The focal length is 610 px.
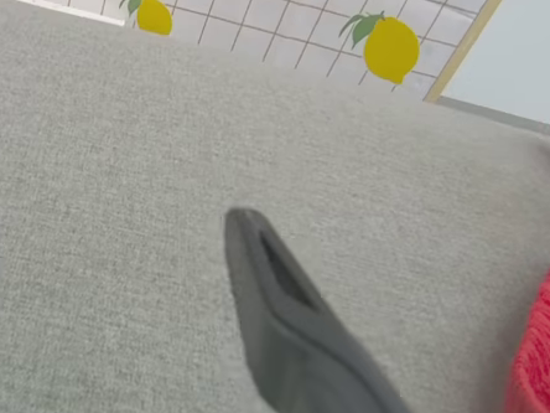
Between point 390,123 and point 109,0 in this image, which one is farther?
point 109,0

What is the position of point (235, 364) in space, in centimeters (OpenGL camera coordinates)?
(-1.2, -4.8, -19.1)

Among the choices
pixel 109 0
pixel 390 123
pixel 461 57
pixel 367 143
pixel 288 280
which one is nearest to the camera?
pixel 288 280

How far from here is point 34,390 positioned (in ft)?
0.512

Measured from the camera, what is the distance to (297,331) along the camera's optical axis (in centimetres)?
8.2

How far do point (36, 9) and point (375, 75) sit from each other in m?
0.681

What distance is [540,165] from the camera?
397 millimetres

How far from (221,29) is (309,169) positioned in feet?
2.116

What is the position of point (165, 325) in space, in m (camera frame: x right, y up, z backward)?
(-0.033, -0.037, -0.190)

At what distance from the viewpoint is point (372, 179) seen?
305 mm

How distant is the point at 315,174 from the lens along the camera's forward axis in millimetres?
289

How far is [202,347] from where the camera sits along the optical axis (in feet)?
0.624

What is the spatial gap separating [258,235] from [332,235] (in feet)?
0.525

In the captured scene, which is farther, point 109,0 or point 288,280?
point 109,0

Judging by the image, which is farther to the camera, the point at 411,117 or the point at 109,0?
the point at 109,0

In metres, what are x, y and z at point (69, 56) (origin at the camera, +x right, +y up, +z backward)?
(-0.103, 0.079, -0.300)

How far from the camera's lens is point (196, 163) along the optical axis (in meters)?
0.261

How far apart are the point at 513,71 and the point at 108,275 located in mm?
1128

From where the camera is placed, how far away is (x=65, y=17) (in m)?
0.346

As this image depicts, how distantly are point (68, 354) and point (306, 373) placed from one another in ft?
0.363

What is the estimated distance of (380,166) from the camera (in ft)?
1.047

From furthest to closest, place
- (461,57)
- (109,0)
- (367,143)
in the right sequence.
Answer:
(461,57) → (109,0) → (367,143)

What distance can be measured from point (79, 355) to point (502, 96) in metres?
1.173
